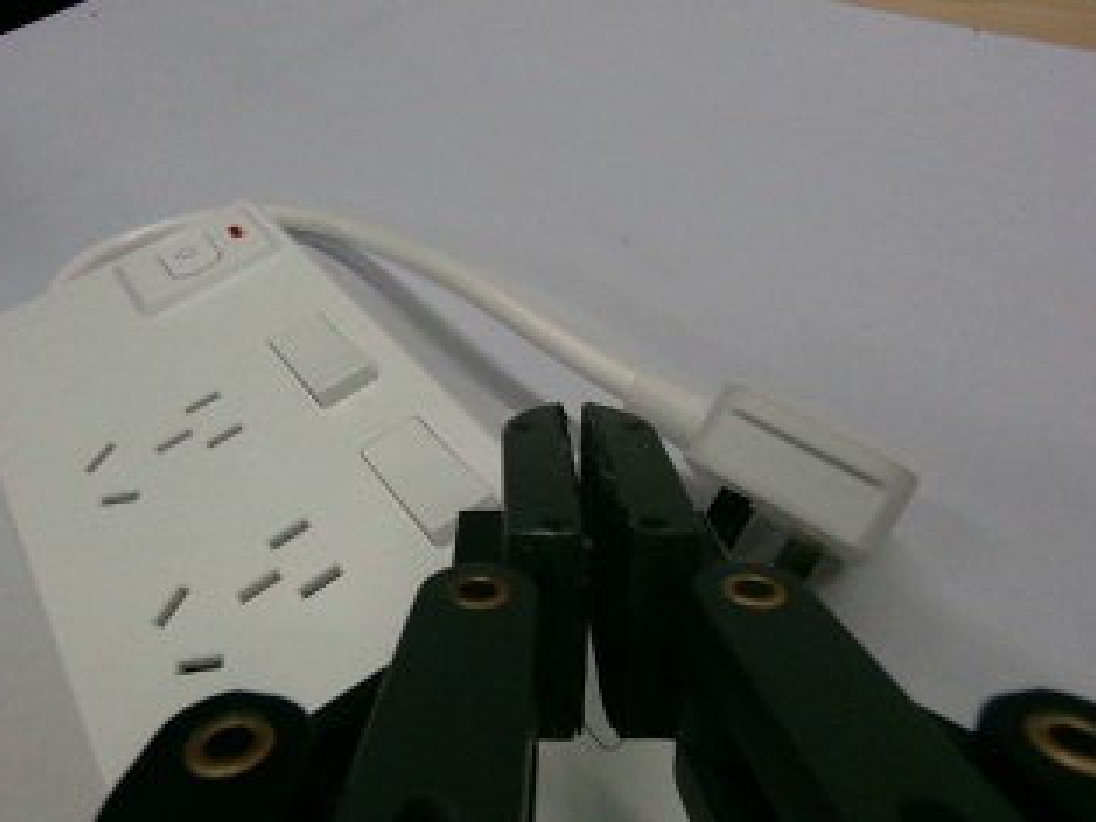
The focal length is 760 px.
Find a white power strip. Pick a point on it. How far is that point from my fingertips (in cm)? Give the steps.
Where the fingertips would meet: pixel (566, 463), depth ≈ 11.2 cm
White power strip: pixel (201, 508), depth ≈ 14.3 cm
Forward = object depth - fingertip depth = 14.3 - 11.2 = 3.1 cm
Right of the fingertips ≈ -6.6 cm
Down from the fingertips ≈ 1.0 cm
Straight-line distance = √(forward² + right² + down²) = √(3.1² + (-6.6)² + 1.0²) = 7.4 cm
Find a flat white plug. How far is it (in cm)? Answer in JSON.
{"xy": [807, 473], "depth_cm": 12.4}
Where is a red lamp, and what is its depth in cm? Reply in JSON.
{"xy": [236, 232], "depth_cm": 20.0}
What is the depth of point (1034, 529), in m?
0.147
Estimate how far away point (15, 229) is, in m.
0.266
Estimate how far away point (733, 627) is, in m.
0.064
